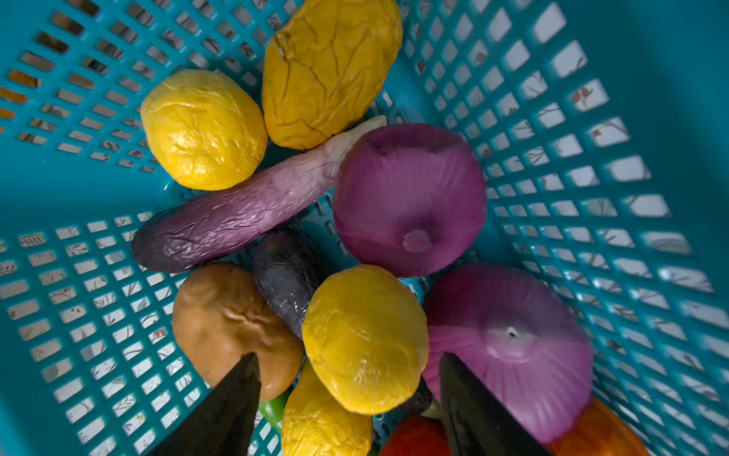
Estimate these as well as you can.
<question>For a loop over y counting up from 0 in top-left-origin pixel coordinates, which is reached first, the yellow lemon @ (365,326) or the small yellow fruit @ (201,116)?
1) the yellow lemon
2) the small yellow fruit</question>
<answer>2</answer>
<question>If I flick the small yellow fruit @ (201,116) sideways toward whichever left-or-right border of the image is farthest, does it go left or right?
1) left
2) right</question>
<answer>2</answer>
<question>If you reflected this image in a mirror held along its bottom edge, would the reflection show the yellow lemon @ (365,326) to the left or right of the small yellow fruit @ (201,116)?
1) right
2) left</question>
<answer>1</answer>
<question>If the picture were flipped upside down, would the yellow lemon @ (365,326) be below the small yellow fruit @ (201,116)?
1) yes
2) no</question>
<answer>2</answer>
